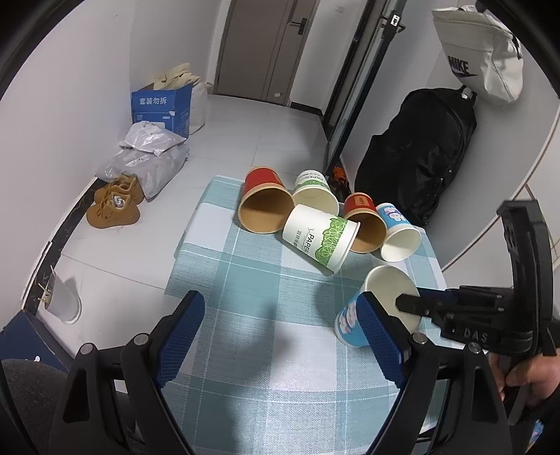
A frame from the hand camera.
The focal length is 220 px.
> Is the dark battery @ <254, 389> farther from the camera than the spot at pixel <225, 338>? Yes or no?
not in this picture
> Could you check which is nearer to the camera, the spot at pixel <435, 110> or the spot at pixel <235, 345>?
spot at pixel <235, 345>
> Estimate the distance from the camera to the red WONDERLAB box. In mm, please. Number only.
not in view
> Answer this for the image: the spot at pixel <417, 278> closer to the camera than the checked tablecloth @ <273, 354>? Yes or no?
no
> What is the true 3D distance from the blue box @ <160, 109> to the spot at pixel <361, 145> (mm)? Number only.
1065
> Does the photo show a red cup? Yes or no?
yes
